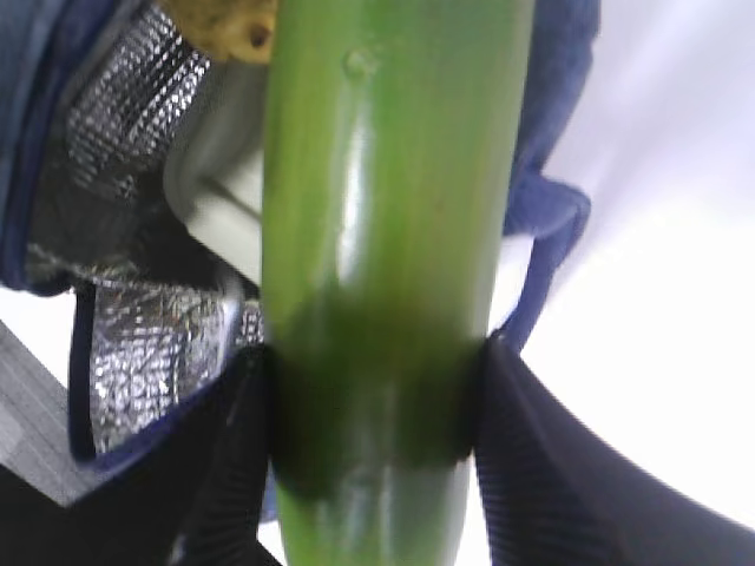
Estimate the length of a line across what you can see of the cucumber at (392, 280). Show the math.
Real size ≈ 4.4 cm
Edge pixels: (262, 265), (492, 292)
Size in the image = √((492 − 262)² + (292 − 265)²) = 232 px
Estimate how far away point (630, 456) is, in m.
0.267
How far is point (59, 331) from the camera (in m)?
0.382
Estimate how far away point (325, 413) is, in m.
0.105
